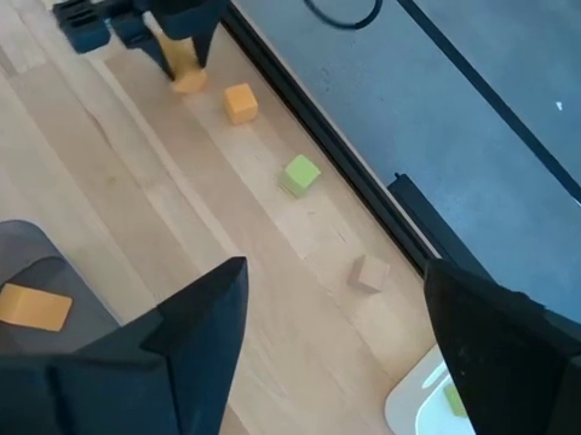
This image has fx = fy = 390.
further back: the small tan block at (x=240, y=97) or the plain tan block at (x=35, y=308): The small tan block.
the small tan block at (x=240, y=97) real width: 1.4 inches.
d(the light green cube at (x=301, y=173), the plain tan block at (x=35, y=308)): 10.9 inches.
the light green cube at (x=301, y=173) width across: 1.3 inches.
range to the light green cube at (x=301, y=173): 16.6 inches.
